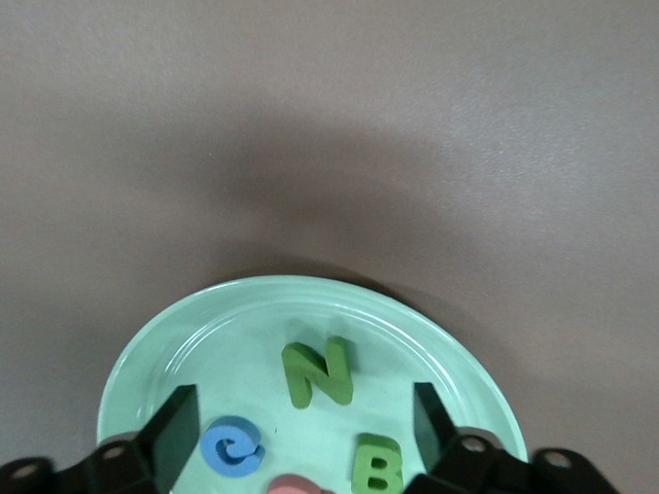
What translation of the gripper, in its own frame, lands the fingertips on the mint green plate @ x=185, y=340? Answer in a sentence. Travel 5.8 centimeters left, 1.4 centimeters up and 2.6 centimeters forward.
